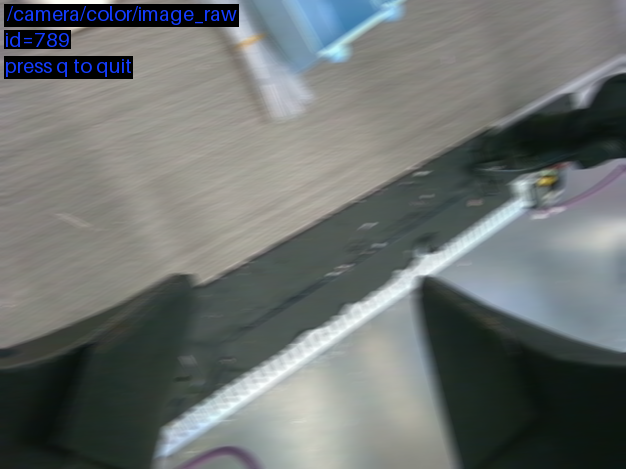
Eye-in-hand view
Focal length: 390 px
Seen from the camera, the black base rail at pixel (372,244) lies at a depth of 0.429 m.
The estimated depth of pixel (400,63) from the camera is 0.419 m.
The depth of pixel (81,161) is 0.304 m.
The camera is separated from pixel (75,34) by 0.294 m.
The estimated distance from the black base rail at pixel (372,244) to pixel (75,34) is 0.328 m.
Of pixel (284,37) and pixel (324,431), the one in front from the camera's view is pixel (284,37).
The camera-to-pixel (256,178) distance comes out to 0.366 m.
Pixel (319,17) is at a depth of 0.369 m.
